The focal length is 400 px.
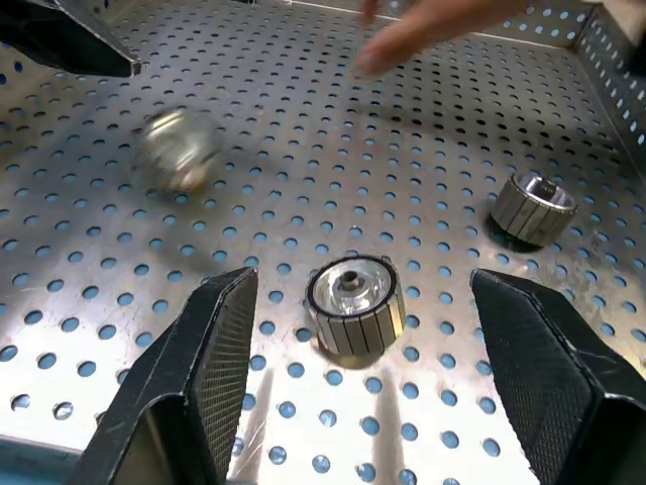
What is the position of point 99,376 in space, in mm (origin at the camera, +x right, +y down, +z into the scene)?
(-83, 48, 147)

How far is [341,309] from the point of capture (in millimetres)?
150

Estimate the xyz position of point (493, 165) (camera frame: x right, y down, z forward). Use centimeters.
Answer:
(11.2, -5.3, 25.7)

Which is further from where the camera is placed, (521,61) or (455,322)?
(521,61)

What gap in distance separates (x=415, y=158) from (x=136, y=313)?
0.599 ft

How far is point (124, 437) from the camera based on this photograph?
2.12 inches

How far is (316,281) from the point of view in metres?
0.165

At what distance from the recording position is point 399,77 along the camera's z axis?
1.048 feet

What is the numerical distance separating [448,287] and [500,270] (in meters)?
0.032

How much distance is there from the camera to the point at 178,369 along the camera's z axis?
6.2 centimetres

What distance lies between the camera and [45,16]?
0.103m

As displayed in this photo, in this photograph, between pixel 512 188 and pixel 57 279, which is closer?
pixel 57 279

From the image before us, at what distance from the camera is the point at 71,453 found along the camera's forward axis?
0.417 feet

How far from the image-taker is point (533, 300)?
0.252ft

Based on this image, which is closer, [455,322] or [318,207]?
[455,322]

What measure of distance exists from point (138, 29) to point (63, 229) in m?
0.214

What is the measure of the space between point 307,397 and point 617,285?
0.169 m

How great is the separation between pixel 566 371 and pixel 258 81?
0.912 feet

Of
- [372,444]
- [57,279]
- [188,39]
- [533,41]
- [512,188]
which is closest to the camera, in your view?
[372,444]

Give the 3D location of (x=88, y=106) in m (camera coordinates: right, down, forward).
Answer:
(-0.147, -0.088, 0.247)

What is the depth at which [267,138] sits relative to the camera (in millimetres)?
249

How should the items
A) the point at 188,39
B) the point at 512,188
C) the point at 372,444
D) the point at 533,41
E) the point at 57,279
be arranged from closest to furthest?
the point at 372,444 → the point at 57,279 → the point at 512,188 → the point at 188,39 → the point at 533,41

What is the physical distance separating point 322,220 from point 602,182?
0.192 meters
